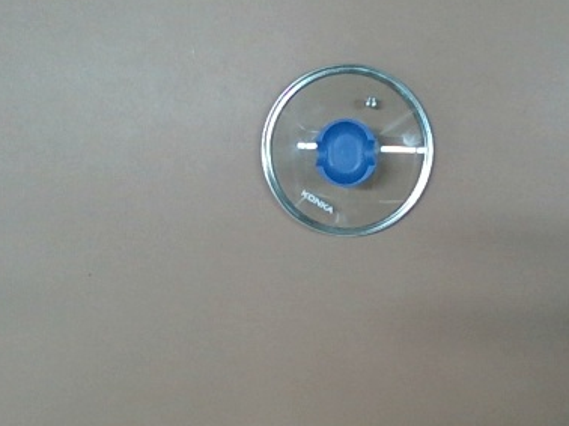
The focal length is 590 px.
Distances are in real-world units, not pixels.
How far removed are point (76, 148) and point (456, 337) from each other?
44.5 cm

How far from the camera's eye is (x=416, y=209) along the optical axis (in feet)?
1.952

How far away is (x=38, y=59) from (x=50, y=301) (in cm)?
25.1

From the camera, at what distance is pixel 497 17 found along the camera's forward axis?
0.566m

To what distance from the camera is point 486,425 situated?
0.609 metres

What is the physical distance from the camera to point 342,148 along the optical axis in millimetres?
539

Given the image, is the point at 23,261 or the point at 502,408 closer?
the point at 502,408

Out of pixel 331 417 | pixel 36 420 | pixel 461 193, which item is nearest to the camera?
pixel 461 193

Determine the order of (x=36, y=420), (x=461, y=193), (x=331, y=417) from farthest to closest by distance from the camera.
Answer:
1. (x=36, y=420)
2. (x=331, y=417)
3. (x=461, y=193)

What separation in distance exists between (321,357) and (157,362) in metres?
0.179

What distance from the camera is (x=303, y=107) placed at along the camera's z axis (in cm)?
59.7

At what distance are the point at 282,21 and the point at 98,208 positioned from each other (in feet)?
0.883

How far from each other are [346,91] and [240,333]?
278 millimetres

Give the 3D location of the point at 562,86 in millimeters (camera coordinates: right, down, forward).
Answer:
(278, -127, 565)

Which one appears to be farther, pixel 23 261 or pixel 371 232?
pixel 23 261

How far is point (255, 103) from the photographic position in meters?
0.603

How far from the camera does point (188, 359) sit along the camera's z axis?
64.0cm

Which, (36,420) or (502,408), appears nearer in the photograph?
(502,408)

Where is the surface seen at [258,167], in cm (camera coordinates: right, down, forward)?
(-2.6, -4.5, 61.0)

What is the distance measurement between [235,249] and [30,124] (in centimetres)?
24.4

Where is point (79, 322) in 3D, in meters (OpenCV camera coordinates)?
(-0.221, 0.120, 0.650)

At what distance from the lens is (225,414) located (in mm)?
642

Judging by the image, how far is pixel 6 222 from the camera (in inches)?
25.47
